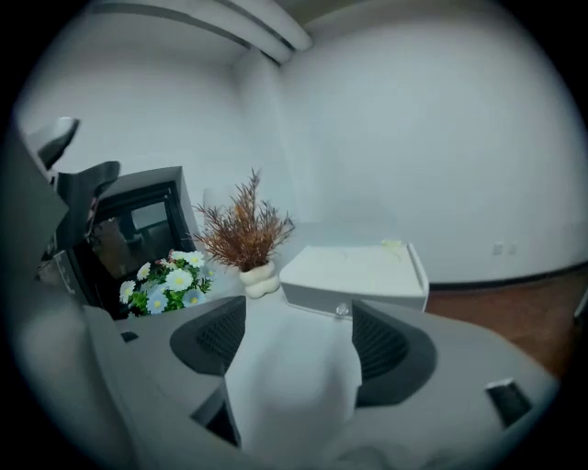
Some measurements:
Tell me if the spot at pixel column 241, row 236 is nearer to the camera than 30cm. True or false?
true

Which lies at a shorter distance from the camera: the spot at pixel column 314, row 284 or the spot at pixel column 266, row 177?
the spot at pixel column 314, row 284

Which sits closer to the camera, the spot at pixel column 241, row 146 or the spot at pixel column 247, row 206, in this frame?
the spot at pixel column 247, row 206

Would you say the spot at pixel column 326, row 280 or the spot at pixel column 216, row 173 is farther from the camera?
the spot at pixel column 216, row 173

need distance the spot at pixel column 216, row 173 to the spot at pixel column 326, row 280
98.4cm

Estimate the true distance between the spot at pixel column 247, row 206 and the spot at pixel column 241, row 146.
100.3cm

